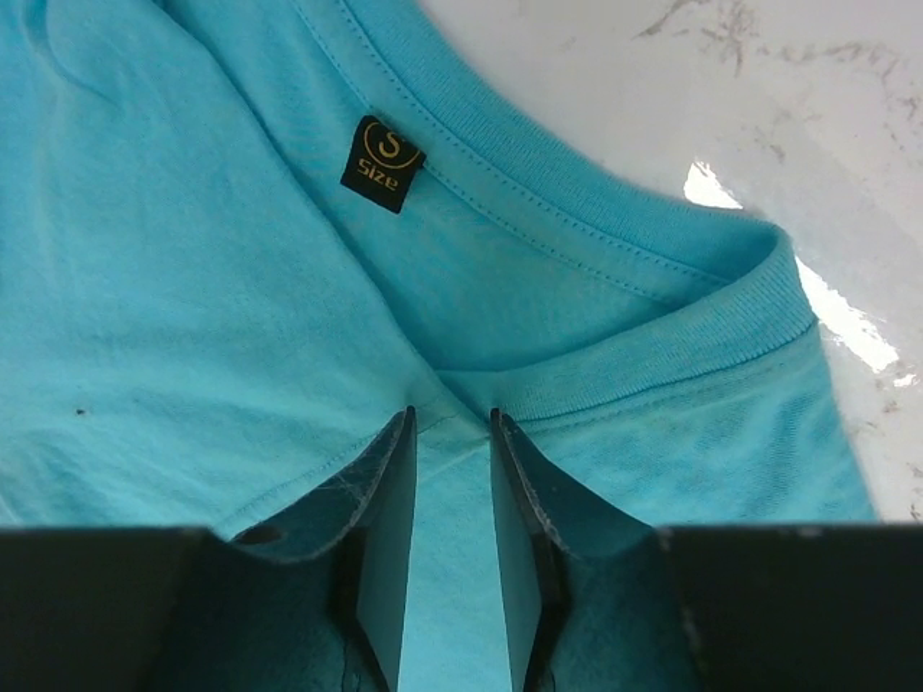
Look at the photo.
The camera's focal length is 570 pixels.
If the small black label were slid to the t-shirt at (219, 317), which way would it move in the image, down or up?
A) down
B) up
A)
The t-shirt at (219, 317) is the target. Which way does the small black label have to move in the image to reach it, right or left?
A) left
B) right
A)
